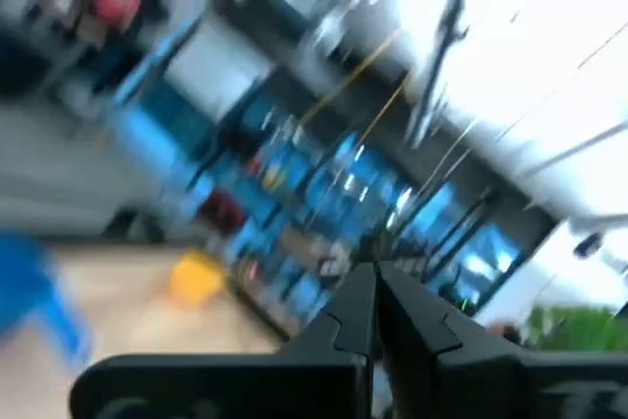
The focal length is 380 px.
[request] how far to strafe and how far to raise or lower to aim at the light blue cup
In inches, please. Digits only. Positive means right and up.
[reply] (-11.9, -4.9)
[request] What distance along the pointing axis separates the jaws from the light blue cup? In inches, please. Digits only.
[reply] 7.5
